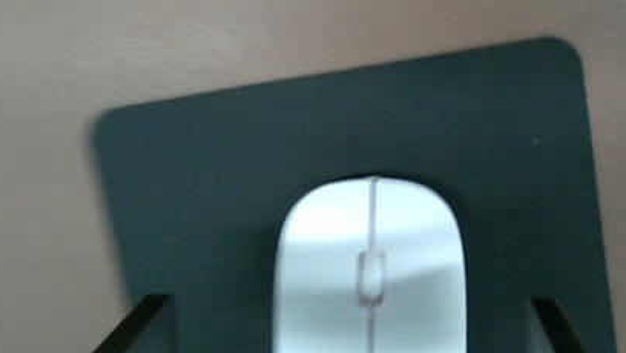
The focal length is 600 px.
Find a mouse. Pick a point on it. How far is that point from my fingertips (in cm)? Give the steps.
Where the fingertips would meet: pixel (351, 329), depth ≈ 16.4 cm
Mouse: pixel (369, 339), depth ≈ 17.1 cm
Forward = object depth - fingertip depth = 17.1 - 16.4 = 0.7 cm
Right of the fingertips ≈ 0.5 cm
Down from the fingertips ≈ 0.6 cm
Distance = sqrt(forward^2 + right^2 + down^2) = sqrt(0.7^2 + 0.5^2 + 0.6^2) = 1.0 cm
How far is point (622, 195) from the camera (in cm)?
19.4
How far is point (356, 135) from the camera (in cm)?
19.3
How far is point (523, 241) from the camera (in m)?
0.196
